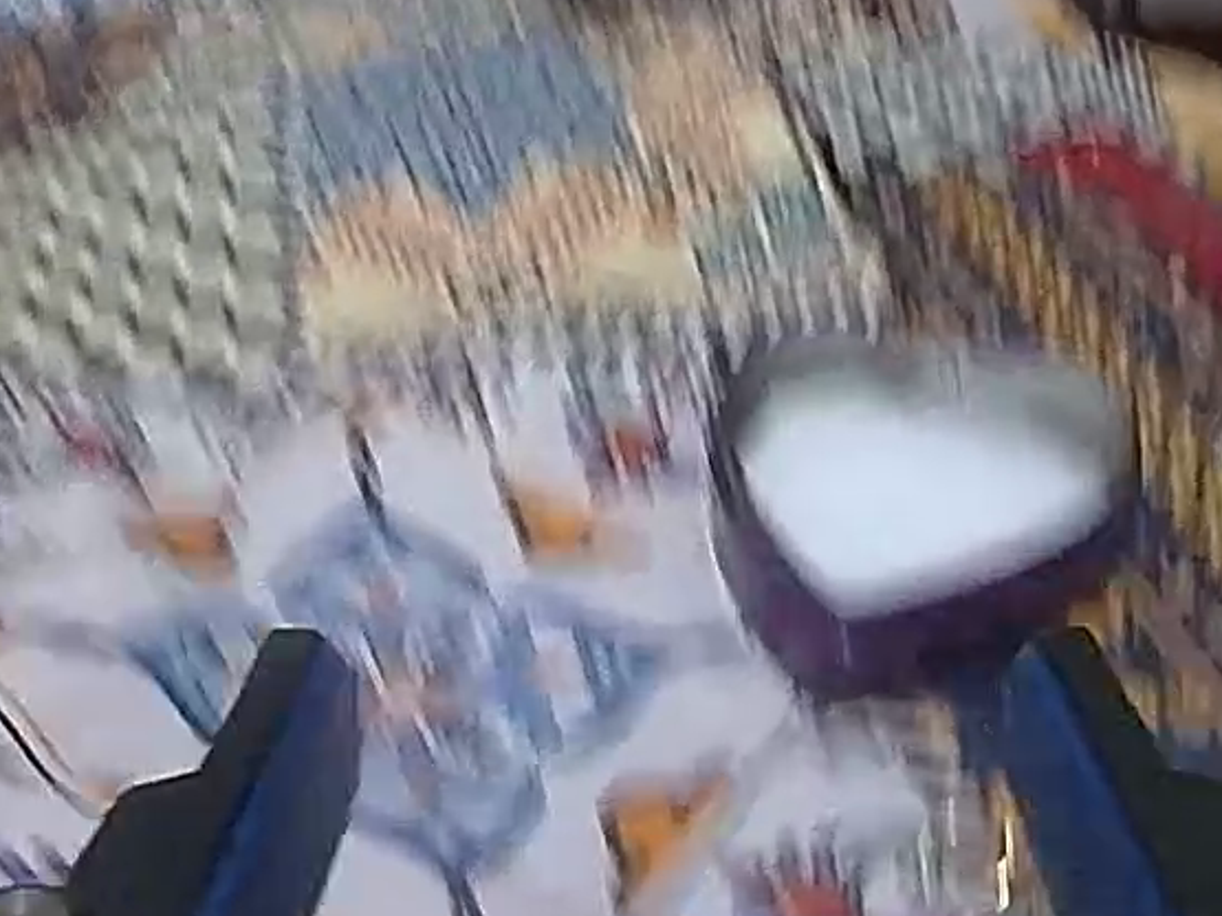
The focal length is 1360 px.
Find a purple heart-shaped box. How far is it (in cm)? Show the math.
Pixel: (919, 500)
Edge pixels: (715, 524), (1133, 503)
Size in the image = sqrt((1133 - 715)^2 + (524 - 503)^2) = 419 px
True size: about 9.2 cm
Distance from the camera = focal length * true size / size in the image = 1360 * 9.2 / 419 = 29.9 cm
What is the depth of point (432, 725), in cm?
26.6
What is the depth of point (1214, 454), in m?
0.336
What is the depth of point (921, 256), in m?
0.411
